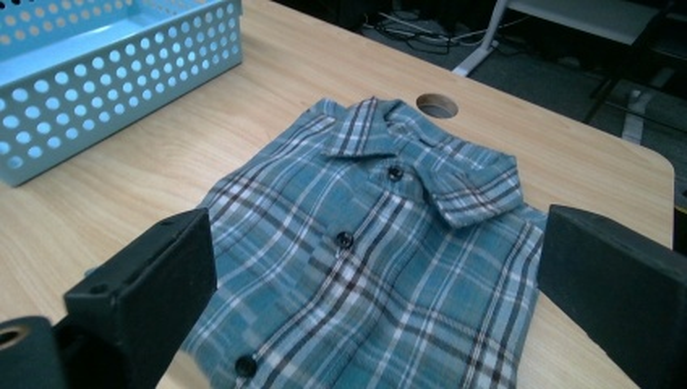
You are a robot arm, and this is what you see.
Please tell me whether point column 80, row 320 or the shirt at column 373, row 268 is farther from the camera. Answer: the shirt at column 373, row 268
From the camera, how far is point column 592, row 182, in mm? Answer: 351 mm
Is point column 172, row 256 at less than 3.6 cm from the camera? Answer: no
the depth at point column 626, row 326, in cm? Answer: 6.6 cm
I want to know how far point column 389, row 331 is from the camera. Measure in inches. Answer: 8.2 in
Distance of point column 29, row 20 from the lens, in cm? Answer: 39.3 cm
